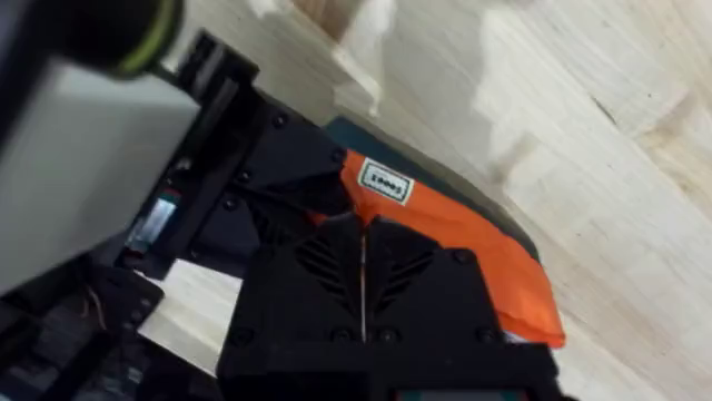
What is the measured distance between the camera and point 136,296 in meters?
0.39

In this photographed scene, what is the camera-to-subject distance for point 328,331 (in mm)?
131

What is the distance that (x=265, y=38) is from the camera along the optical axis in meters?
0.28

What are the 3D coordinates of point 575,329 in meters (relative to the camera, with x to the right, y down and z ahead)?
(0.200, 0.125, 0.379)

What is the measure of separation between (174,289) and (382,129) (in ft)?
0.85

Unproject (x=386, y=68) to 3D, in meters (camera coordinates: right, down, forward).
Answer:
(0.018, -0.089, 0.286)

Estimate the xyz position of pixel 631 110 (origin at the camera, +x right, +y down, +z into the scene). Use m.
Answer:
(0.190, -0.059, 0.286)

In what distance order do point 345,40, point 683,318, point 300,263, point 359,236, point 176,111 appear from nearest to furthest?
point 176,111, point 300,263, point 359,236, point 345,40, point 683,318

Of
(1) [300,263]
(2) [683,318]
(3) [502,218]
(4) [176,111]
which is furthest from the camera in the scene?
(2) [683,318]

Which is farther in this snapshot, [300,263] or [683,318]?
[683,318]

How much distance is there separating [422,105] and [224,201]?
16.8 cm

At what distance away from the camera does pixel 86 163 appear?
9.5 cm

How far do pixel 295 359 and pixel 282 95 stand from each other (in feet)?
0.75

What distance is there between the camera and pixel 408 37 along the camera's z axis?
275 millimetres

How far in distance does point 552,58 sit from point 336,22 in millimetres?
148

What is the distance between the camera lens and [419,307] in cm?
14.0

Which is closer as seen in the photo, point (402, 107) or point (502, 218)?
point (402, 107)

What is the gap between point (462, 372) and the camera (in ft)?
0.35

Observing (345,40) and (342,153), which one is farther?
(345,40)

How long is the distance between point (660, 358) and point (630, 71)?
11.15 inches

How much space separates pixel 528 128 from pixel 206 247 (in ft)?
0.77

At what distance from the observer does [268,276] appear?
0.501ft

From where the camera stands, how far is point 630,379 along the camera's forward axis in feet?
1.32
